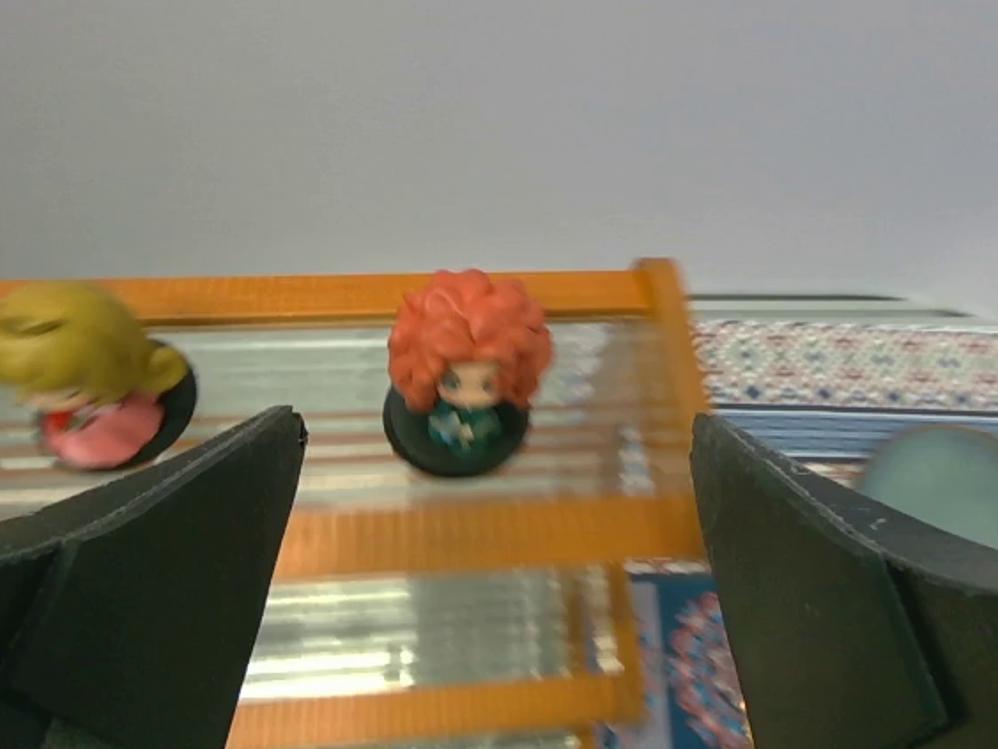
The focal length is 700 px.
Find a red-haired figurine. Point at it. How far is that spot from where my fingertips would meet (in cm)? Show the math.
Where the fingertips would meet: at (495, 427), depth ≈ 14.9 cm
Red-haired figurine: at (468, 344), depth ≈ 17.8 cm
Ahead = object depth − fingertip depth = 17.8 − 14.9 = 2.9 cm
Right of the fingertips ≈ -0.8 cm
Down from the fingertips ≈ -1.8 cm
Distance = √(ahead² + right² + down²) = √(2.9² + (-0.8)² + (-1.8)²) = 3.5 cm
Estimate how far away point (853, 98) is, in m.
0.423
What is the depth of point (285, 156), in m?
0.440
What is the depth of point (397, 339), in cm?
19.2
